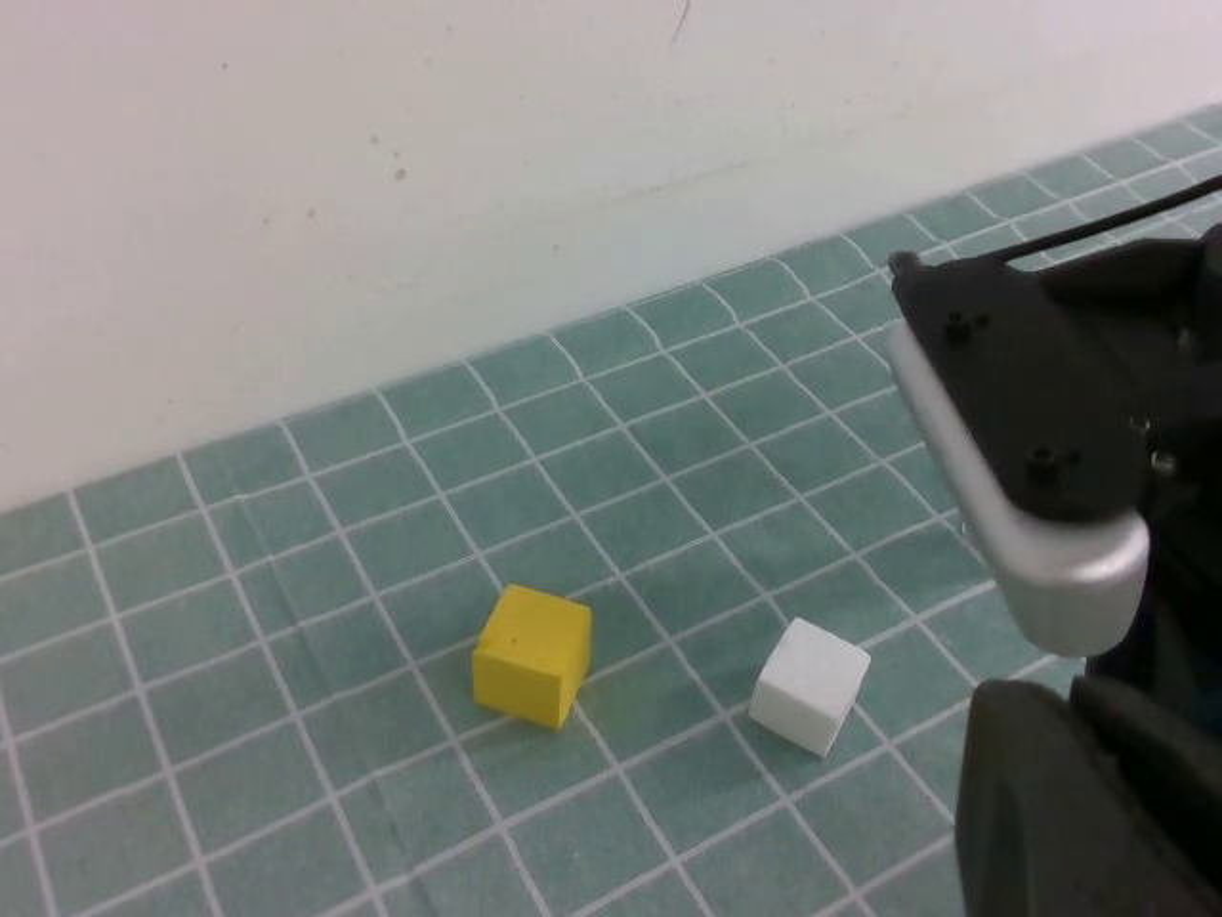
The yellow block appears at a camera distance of 17.0 inches.
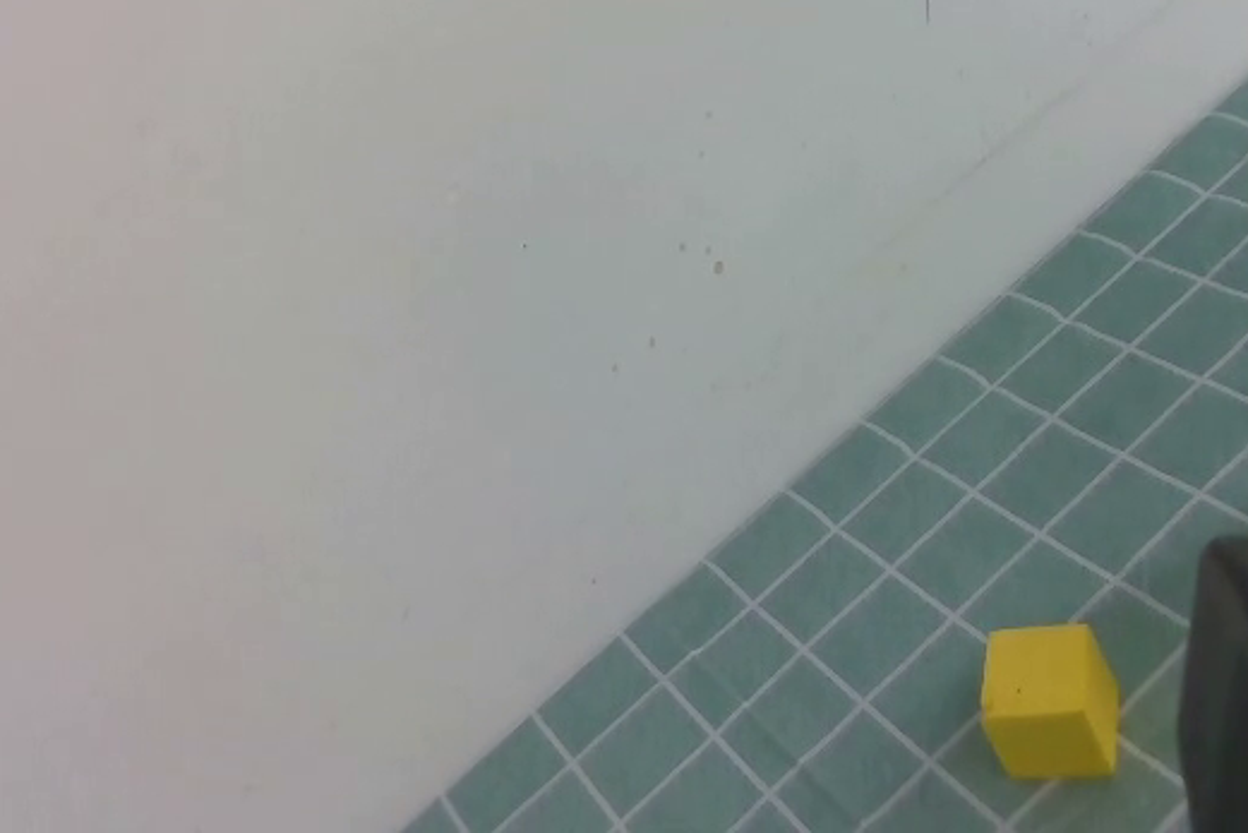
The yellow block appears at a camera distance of 19.1 inches.
